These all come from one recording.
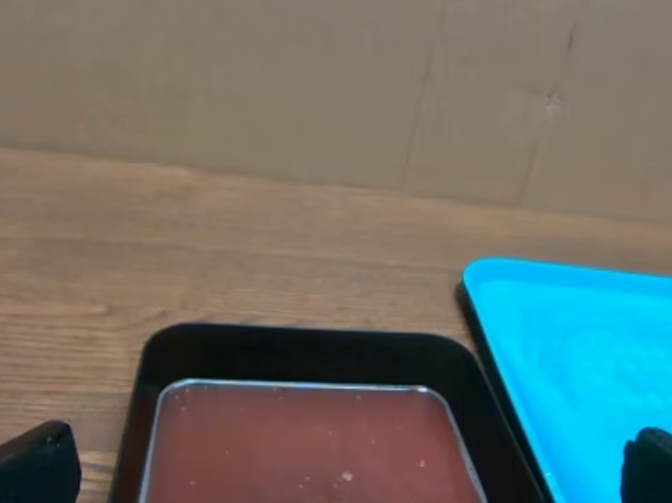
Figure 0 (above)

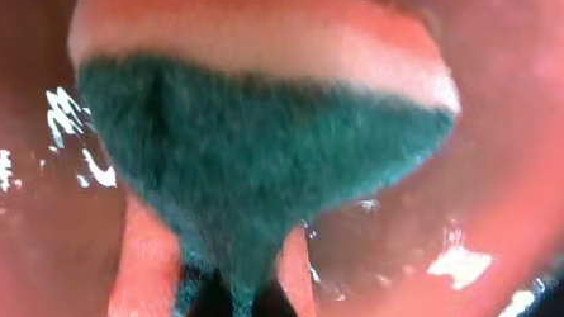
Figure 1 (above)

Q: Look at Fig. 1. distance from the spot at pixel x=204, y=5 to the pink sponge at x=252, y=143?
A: approx 2.4 centimetres
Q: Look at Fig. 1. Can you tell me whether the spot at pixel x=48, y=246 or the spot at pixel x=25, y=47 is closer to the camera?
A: The closer one is the spot at pixel x=25, y=47.
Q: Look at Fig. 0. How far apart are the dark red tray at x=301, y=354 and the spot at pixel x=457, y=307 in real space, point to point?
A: approx 16.9 centimetres
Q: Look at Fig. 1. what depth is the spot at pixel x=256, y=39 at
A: Maybe 6.5 centimetres.
